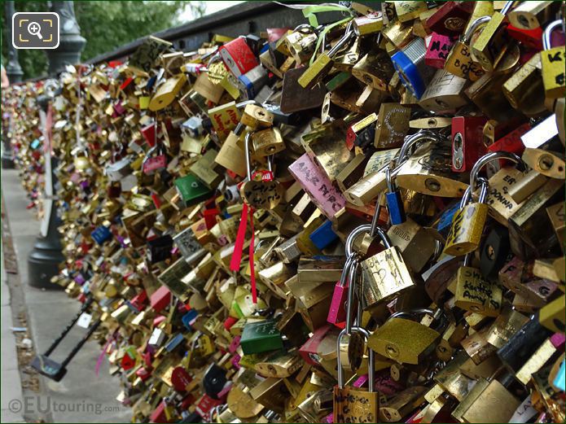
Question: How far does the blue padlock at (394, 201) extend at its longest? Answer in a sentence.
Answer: A ruler laid along the blue padlock at (394, 201) would read about 50 mm.

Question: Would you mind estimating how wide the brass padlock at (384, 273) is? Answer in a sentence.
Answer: From the image, the width of the brass padlock at (384, 273) is estimated at 44 mm.

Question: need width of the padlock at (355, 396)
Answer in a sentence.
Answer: The estimated width of the padlock at (355, 396) is 38 mm.

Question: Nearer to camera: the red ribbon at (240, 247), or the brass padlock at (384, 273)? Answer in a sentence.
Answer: Measured from the camera, the closer of the red ribbon at (240, 247) and the brass padlock at (384, 273) is the brass padlock.

